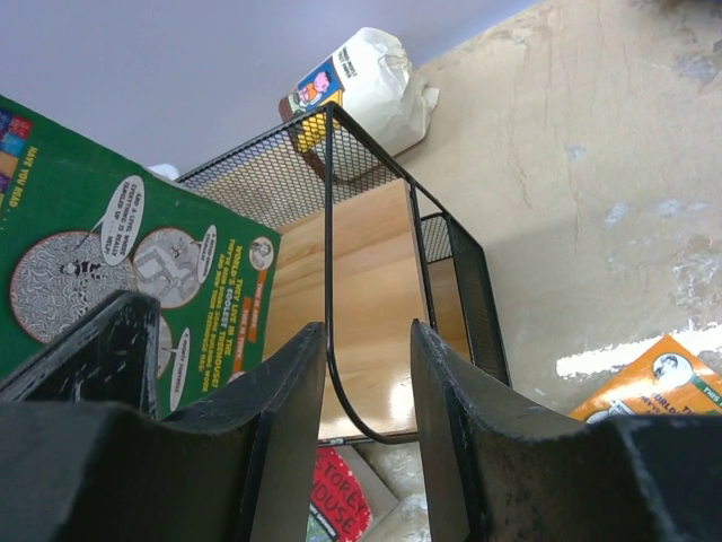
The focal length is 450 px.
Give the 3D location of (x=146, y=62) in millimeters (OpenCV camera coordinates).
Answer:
(-241, -231, 471)

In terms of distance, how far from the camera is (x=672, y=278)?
33.5cm

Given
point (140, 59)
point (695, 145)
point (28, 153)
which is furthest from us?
point (140, 59)

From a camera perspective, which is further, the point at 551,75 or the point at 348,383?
the point at 551,75

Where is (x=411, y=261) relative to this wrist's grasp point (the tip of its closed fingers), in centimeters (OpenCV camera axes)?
(2.6, -2.8, 11.2)

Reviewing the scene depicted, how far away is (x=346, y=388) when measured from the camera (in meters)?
0.263

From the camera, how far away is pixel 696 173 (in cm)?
34.4

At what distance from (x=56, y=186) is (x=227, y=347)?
5.12 inches

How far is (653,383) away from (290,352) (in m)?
0.297

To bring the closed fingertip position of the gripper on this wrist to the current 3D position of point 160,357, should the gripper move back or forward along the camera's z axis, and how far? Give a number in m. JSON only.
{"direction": "forward", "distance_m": 0.090}

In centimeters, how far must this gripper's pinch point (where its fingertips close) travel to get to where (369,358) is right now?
11.4

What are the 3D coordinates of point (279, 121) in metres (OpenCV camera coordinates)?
(-0.119, -0.205, 0.580)

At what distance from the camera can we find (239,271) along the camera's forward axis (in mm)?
287

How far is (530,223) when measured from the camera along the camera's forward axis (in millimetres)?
401

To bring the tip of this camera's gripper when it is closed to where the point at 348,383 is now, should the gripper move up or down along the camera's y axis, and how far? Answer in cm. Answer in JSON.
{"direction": "down", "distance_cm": 4.5}

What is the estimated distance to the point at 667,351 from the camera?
1.008 ft

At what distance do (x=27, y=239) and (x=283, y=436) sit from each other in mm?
171

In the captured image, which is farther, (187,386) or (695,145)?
(695,145)

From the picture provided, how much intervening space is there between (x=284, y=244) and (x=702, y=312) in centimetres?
30.8

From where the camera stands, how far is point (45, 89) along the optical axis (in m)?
0.486

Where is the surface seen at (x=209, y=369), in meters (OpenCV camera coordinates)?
(-0.097, 0.055, 0.267)

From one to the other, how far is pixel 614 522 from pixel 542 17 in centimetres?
52.2

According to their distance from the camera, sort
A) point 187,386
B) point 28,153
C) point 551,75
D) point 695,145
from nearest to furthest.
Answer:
point 28,153
point 187,386
point 695,145
point 551,75

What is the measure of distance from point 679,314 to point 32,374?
386 mm

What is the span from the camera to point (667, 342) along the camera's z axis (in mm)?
309

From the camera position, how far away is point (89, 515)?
32 mm
